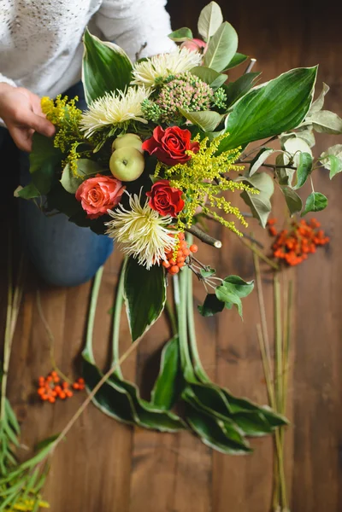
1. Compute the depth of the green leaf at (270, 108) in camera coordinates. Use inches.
Around 45 inches
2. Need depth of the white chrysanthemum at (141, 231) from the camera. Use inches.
Around 43 inches
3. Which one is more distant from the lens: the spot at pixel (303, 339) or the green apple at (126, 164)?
The spot at pixel (303, 339)
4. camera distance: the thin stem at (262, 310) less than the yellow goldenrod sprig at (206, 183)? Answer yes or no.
No
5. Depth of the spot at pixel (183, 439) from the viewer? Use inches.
Around 77 inches
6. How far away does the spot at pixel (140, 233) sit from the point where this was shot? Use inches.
Around 43 inches
